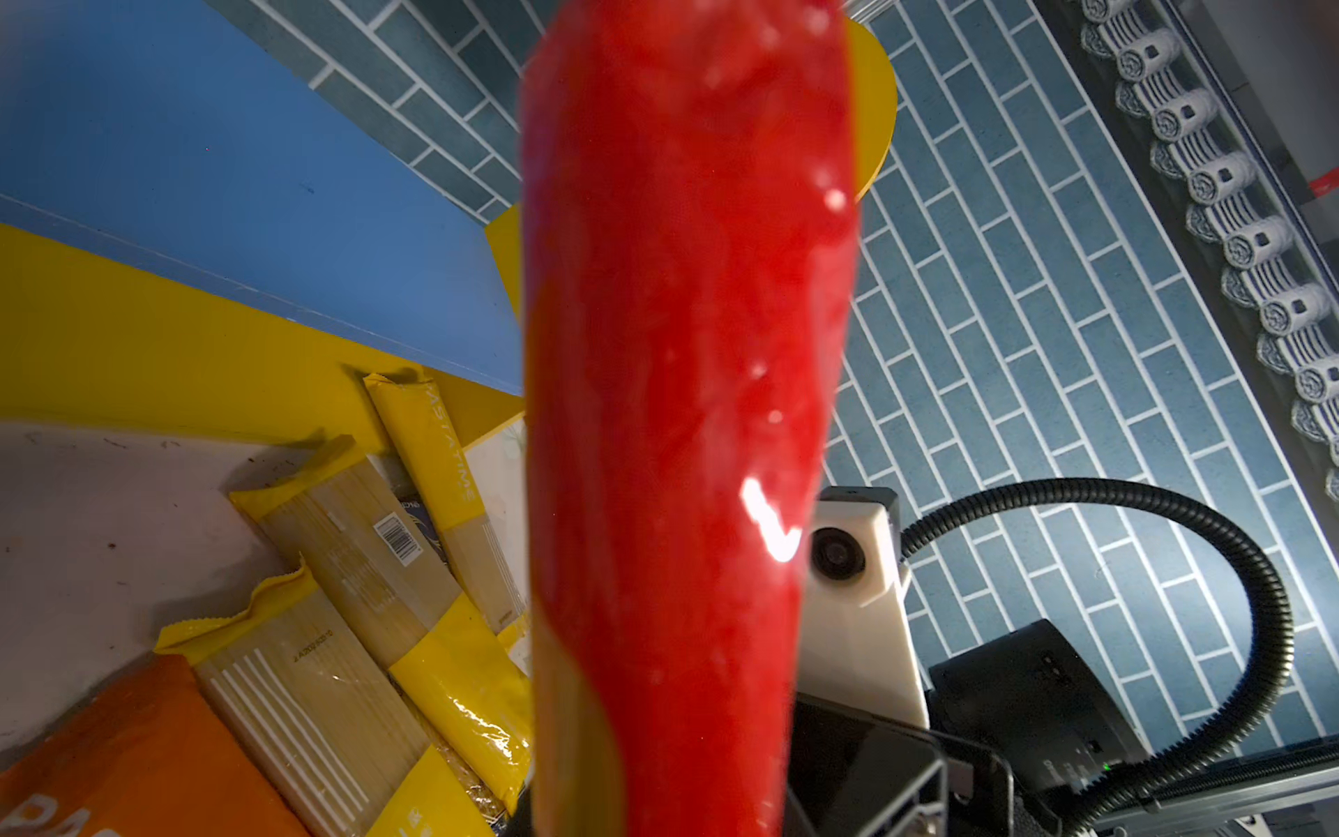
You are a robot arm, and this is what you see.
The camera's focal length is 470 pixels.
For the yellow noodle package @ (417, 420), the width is 5 centimeters.
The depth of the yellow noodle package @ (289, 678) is 28 centimeters.
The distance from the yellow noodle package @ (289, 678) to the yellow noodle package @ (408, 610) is 8 centimeters.
